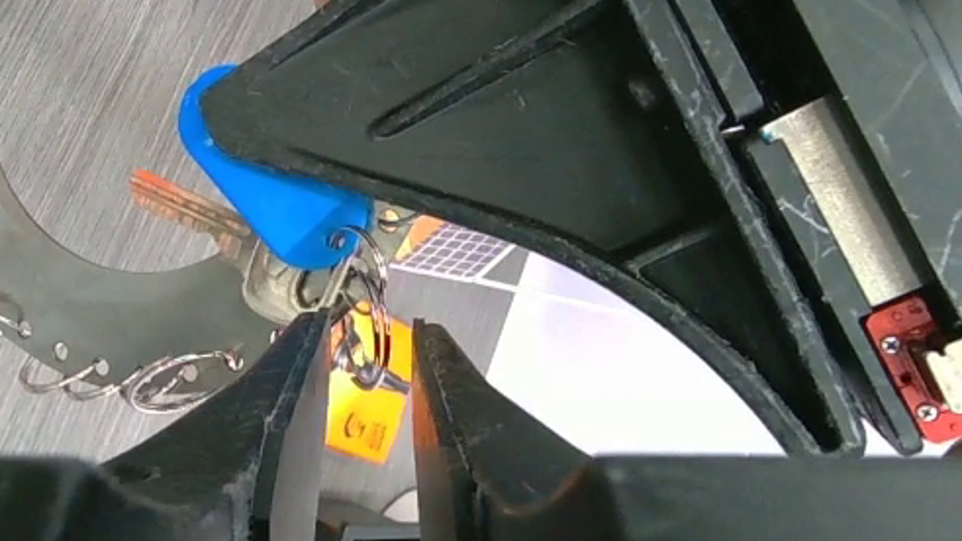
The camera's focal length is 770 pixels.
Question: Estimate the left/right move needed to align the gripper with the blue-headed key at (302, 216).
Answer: 1.3 cm left

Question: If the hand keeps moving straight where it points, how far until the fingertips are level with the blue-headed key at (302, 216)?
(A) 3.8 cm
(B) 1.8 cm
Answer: B

